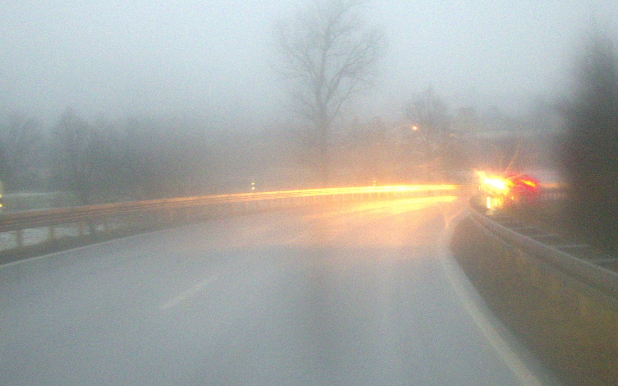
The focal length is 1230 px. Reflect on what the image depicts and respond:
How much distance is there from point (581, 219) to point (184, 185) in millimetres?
32408

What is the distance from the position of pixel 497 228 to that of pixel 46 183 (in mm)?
7527

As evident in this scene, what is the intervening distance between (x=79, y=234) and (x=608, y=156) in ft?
43.0

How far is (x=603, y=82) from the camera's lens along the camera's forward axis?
31.5 meters

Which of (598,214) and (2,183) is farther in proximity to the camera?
(598,214)

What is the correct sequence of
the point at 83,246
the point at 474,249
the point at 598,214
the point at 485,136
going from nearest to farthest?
the point at 485,136 → the point at 83,246 → the point at 474,249 → the point at 598,214

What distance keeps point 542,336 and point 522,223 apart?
679 centimetres

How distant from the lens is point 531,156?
20218mm

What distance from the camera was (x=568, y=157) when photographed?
33.0 metres

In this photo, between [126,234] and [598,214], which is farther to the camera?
[598,214]

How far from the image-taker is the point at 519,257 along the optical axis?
20386 millimetres

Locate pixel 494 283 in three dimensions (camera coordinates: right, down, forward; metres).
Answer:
(2.58, 1.24, 17.07)

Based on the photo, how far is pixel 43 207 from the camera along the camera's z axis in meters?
20.6

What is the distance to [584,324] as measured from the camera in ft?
41.8

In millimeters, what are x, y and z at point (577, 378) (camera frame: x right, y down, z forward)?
(2106, 1447, 9674)

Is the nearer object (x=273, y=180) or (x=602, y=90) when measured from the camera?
(x=602, y=90)

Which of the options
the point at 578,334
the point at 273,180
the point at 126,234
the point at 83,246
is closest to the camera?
the point at 578,334

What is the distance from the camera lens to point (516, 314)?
1318 centimetres

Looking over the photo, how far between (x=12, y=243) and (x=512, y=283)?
8.36 metres

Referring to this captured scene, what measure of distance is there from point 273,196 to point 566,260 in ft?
106

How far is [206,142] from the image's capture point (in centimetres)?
6215

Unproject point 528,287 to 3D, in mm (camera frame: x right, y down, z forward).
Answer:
(3024, 1298, 16983)

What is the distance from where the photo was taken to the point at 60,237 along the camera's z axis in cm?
2486
